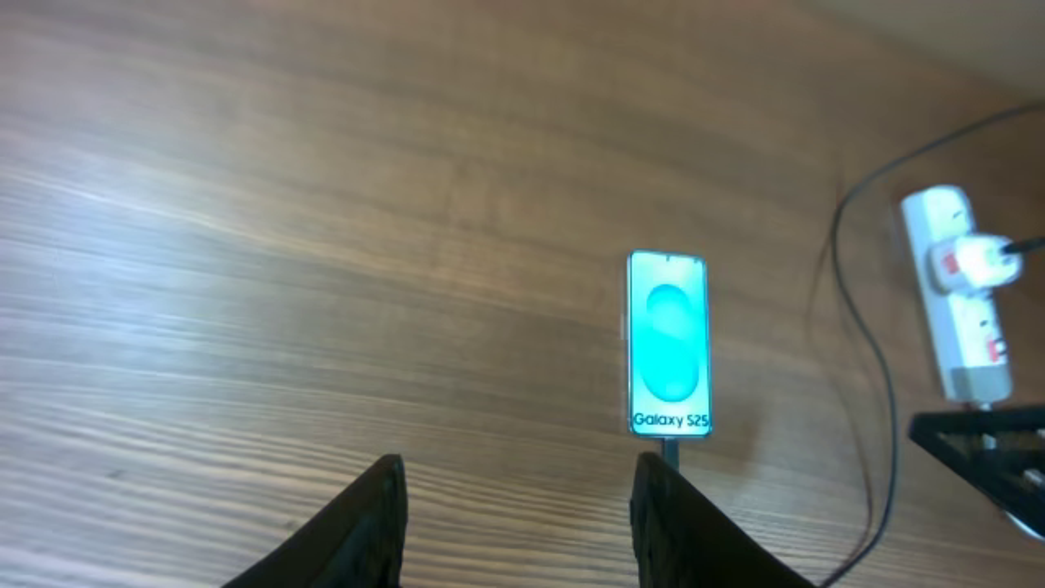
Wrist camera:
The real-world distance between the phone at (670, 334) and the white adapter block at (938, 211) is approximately 31.9 cm.
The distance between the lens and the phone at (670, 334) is 42.1 cm.
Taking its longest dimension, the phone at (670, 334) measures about 14.6 cm.
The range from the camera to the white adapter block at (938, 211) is 50.9 cm.
